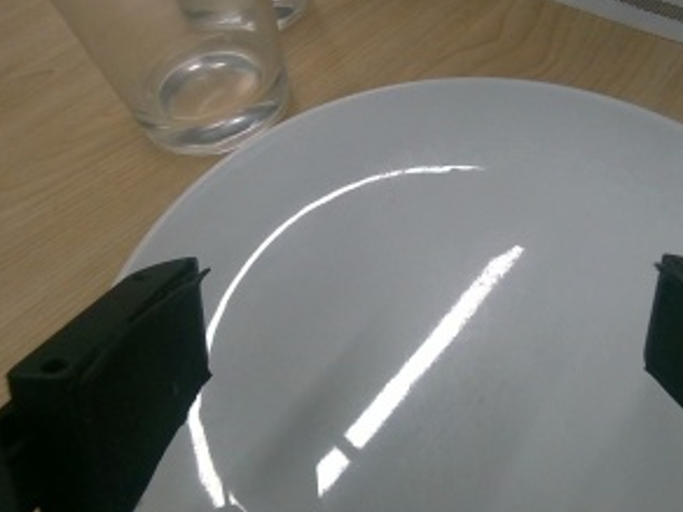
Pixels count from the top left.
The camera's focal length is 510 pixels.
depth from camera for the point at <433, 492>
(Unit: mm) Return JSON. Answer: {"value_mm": 120}
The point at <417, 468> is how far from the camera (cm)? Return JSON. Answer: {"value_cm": 12.3}
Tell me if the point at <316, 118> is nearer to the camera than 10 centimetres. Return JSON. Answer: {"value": false}
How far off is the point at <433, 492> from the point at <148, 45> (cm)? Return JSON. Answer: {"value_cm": 15.2}
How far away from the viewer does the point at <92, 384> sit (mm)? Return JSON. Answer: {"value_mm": 63}
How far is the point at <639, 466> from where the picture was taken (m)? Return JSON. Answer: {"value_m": 0.116}
